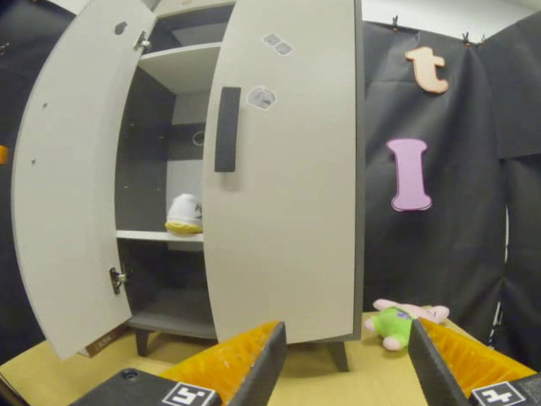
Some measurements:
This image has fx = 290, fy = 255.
Operator: How long would a straight line from the shoe cabinet at x=191, y=68 to point x=486, y=61 be? I need it in m. Leave out the unit.
Robot: 1.188
Operator: How far into the scene is point x=292, y=288, counting from the camera? I need it in m. Leave out the unit.
Robot: 0.460
Operator: Say how far point x=278, y=257 is from point x=418, y=303. I need it in m. Leave out the unit.
Robot: 0.777
Operator: Does the shoe cabinet at x=191, y=68 or point x=471, y=168 sit farther from the camera?
Robot: point x=471, y=168
